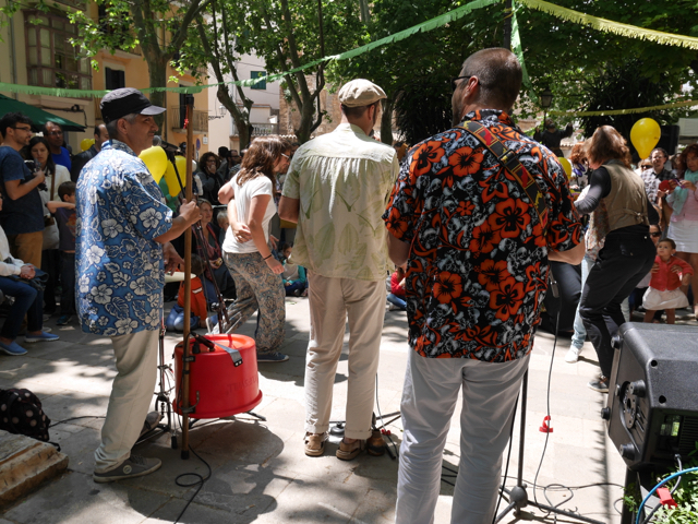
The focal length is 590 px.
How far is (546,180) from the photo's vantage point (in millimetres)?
2068

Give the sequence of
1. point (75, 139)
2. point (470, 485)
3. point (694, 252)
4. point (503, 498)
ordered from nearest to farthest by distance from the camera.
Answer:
point (470, 485) → point (503, 498) → point (694, 252) → point (75, 139)

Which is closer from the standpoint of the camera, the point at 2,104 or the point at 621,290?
the point at 621,290

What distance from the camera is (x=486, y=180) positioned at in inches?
78.8

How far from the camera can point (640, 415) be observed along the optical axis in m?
2.15

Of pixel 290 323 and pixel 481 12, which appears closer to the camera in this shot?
pixel 290 323

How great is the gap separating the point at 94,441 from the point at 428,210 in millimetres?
2590

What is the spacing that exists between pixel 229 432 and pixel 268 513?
91cm

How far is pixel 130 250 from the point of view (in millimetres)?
2811

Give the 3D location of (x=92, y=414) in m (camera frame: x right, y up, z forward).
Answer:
(-1.69, -1.00, 3.89)

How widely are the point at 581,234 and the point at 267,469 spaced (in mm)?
2046

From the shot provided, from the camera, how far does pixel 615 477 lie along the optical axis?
10.6ft

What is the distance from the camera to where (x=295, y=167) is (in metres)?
3.19

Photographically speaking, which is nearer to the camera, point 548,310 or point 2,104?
point 548,310

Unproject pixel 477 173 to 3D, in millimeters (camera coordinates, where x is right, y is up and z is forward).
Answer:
(434, 301, 2004)

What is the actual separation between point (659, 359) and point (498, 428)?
0.62m

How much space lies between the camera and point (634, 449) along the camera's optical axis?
2166mm

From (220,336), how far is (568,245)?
217cm

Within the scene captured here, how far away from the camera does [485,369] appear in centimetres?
214

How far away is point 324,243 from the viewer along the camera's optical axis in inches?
123

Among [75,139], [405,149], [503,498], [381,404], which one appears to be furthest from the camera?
[75,139]

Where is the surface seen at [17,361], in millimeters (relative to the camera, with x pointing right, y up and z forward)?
(-2781, -838, 4969)

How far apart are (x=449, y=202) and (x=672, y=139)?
950 cm
